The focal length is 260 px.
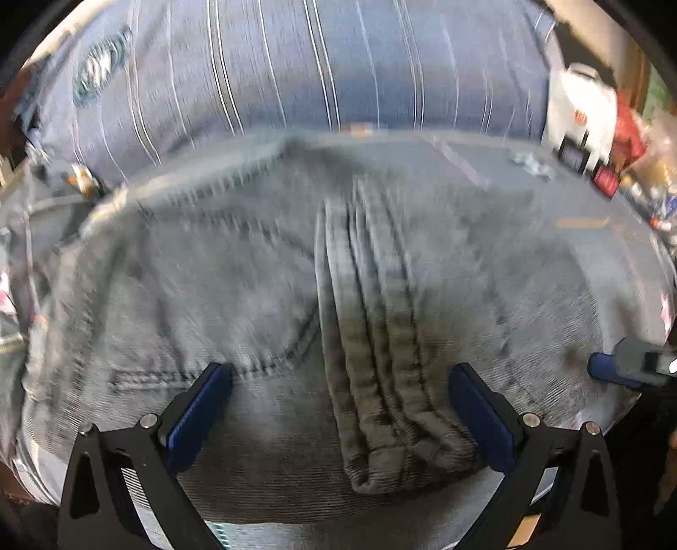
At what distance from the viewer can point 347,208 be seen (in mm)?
164

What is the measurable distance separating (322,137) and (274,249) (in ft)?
0.836

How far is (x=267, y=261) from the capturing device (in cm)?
14.5

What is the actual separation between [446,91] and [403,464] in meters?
0.503

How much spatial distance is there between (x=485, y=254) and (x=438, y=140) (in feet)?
0.769

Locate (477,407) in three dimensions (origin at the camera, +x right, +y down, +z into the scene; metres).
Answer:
(0.048, 0.040, 0.073)

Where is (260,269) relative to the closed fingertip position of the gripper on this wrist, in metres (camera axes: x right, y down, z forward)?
(-0.043, -0.047, 0.012)

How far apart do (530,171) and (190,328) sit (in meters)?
0.397

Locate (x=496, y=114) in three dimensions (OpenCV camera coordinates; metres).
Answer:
(0.313, -0.347, 0.351)

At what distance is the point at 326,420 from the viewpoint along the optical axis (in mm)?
91

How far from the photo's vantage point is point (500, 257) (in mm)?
148

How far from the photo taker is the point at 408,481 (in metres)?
0.071

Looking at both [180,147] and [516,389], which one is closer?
[516,389]

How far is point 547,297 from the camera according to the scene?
12.8 centimetres

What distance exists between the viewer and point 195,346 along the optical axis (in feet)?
0.374

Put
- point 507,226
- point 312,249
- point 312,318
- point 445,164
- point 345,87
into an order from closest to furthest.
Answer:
point 312,318 → point 312,249 → point 507,226 → point 445,164 → point 345,87

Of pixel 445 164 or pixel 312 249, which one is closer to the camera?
pixel 312 249

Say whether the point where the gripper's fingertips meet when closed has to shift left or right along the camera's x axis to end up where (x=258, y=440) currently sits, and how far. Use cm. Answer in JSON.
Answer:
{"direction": "left", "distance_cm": 3.0}

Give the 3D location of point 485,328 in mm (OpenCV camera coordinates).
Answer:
(76, 19, 116)

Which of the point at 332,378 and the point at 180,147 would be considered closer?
the point at 332,378

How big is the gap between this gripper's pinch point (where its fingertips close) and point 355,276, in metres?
0.043

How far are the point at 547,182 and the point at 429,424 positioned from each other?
338 mm

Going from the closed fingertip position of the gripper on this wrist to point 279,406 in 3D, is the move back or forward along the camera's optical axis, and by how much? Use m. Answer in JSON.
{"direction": "back", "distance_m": 0.036}

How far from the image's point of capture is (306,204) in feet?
0.557

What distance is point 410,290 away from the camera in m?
0.127

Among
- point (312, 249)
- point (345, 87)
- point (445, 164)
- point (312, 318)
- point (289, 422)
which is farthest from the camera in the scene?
point (345, 87)
